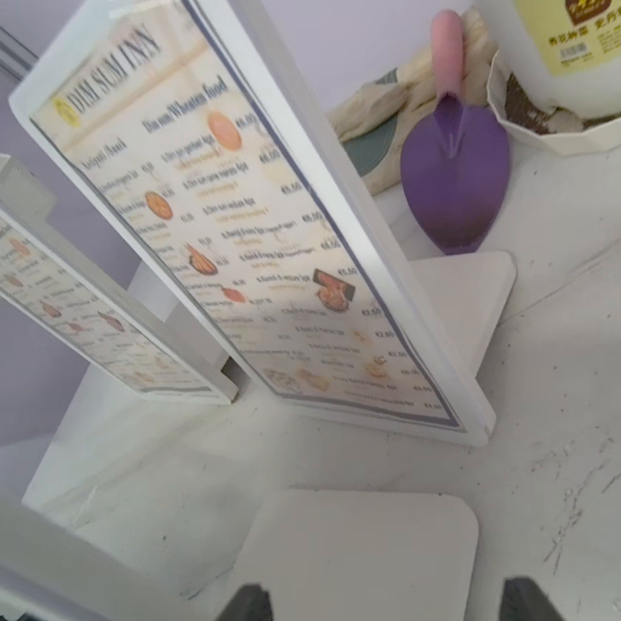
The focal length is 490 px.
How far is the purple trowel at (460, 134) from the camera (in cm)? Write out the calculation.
True size: about 6.3 cm
Endpoints: (417, 124), (509, 146)
Apparent size = sqrt((509 - 417)^2 + (146 - 124)^2) = 95 px
Depth = focal length * true size / apparent size = 490 * 6.3 / 95 = 32.5 cm
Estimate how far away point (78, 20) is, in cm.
16.5
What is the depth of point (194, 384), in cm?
39.0
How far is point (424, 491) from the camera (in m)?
0.254
